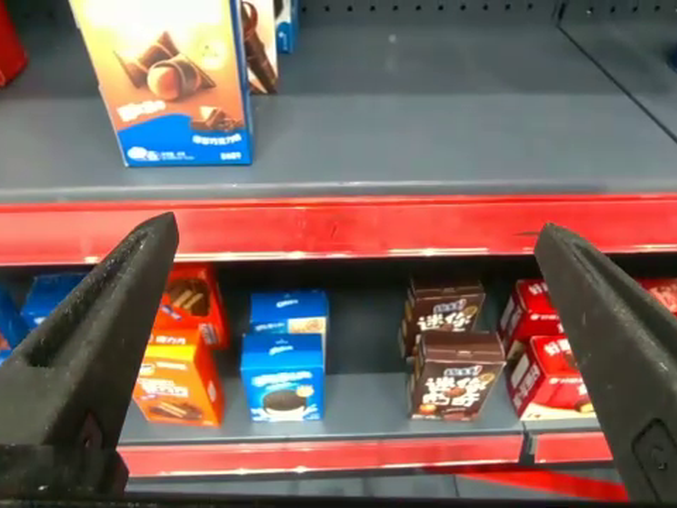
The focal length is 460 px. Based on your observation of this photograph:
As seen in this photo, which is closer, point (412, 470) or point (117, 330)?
point (117, 330)

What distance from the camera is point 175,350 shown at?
1.858 feet

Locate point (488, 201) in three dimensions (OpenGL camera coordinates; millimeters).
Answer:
(101, 36, -315)

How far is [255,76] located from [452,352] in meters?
0.400

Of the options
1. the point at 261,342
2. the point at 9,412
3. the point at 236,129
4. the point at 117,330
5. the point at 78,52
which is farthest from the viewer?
the point at 261,342

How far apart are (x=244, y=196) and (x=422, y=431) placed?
0.476 meters

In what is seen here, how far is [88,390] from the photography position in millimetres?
77

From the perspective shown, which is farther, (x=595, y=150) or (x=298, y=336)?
(x=298, y=336)

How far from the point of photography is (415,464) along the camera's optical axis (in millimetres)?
666

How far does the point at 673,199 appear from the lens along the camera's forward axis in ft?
1.064

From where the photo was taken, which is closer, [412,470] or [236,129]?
[236,129]

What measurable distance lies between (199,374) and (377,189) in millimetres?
382

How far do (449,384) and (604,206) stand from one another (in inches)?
13.65

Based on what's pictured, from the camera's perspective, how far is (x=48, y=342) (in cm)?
7.9

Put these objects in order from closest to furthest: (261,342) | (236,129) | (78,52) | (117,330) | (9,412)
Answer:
(9,412) → (117,330) → (236,129) → (78,52) → (261,342)

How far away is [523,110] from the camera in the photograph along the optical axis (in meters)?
0.392

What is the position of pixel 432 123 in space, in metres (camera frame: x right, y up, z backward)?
(0.075, 0.105, -0.375)

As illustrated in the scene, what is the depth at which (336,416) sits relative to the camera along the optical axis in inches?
25.78

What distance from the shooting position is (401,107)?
38.9 cm

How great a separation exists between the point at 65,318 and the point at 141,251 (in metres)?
0.025

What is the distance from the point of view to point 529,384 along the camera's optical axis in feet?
2.081

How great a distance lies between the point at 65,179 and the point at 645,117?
0.455 meters

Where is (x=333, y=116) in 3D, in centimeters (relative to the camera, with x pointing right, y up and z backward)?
(-0.4, 11.2, -37.8)
